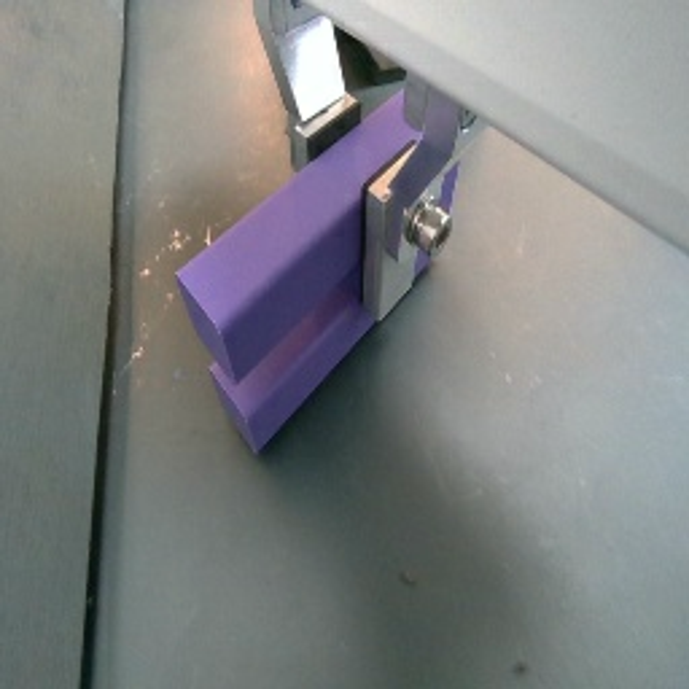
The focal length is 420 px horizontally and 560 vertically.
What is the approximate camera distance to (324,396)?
0.501 ft

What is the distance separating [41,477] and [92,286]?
0.063 metres

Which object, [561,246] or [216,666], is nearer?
[216,666]

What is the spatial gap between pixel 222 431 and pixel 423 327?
0.082m

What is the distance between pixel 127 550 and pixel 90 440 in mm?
30

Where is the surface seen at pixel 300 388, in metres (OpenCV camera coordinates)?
(-0.013, 0.012, 0.149)

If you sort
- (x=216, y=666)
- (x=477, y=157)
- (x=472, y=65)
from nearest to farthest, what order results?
(x=472, y=65)
(x=216, y=666)
(x=477, y=157)

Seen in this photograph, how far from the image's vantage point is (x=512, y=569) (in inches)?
4.88

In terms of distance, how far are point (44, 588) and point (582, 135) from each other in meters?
0.142

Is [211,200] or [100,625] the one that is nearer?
[100,625]

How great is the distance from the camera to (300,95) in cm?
13.8

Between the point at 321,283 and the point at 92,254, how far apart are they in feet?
0.328

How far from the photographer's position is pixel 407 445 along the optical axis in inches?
5.64

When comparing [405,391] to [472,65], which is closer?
[472,65]

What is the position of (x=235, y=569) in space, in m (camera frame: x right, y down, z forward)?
(-0.031, 0.051, 0.126)

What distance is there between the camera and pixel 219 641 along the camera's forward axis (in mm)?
118

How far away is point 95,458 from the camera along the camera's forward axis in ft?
0.441

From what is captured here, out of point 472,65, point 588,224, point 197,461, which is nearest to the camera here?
point 472,65

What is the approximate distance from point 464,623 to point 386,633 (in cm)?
2.2

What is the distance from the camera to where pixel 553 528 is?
129 mm

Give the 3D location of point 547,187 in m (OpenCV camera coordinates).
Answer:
(0.103, -0.058, 0.203)

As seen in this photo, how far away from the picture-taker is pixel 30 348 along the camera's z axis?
135mm

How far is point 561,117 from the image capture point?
60 mm
